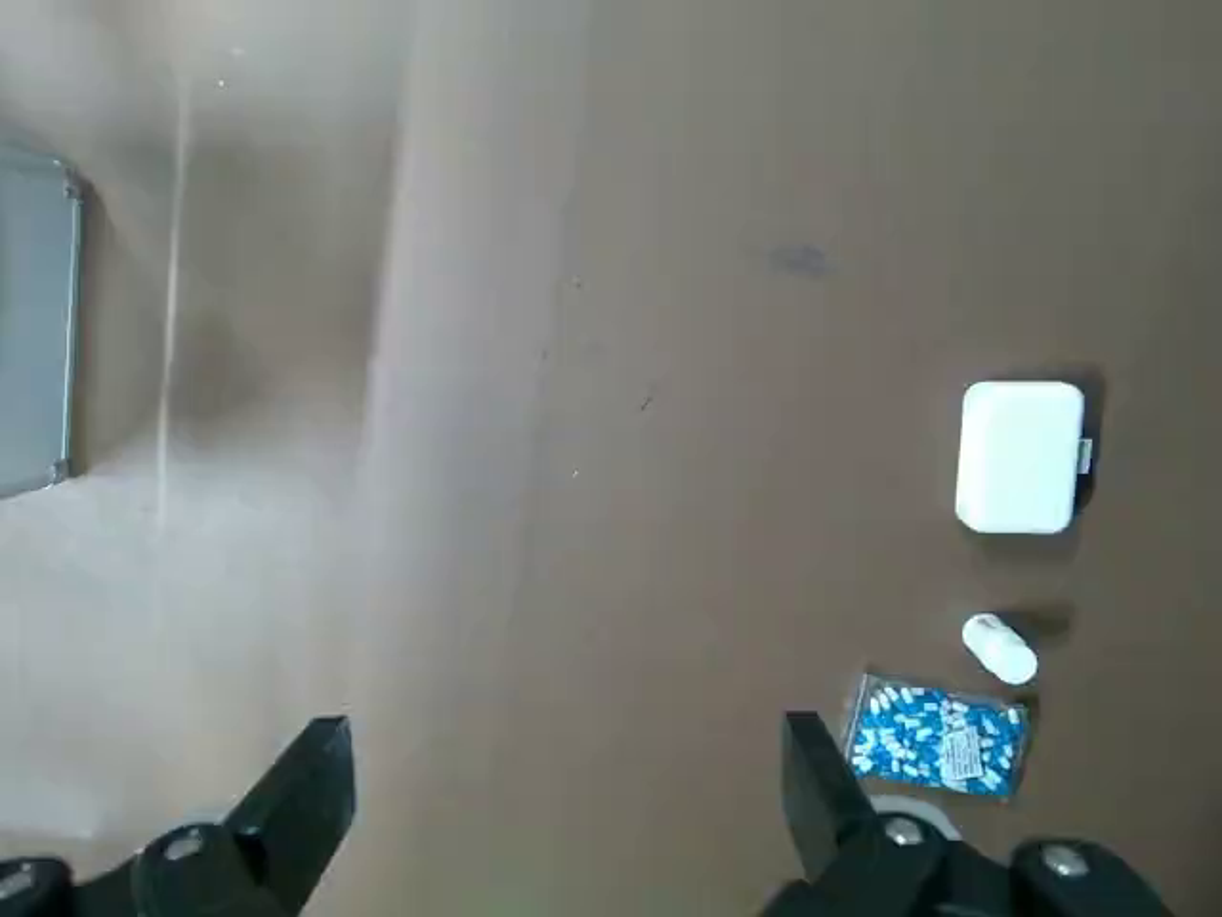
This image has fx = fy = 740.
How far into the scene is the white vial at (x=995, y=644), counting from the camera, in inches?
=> 21.1 inches
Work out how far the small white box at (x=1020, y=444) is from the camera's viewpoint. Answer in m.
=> 0.515 metres
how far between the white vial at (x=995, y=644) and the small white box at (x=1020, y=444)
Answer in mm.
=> 148 millimetres
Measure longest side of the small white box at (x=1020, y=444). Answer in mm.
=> 107 millimetres
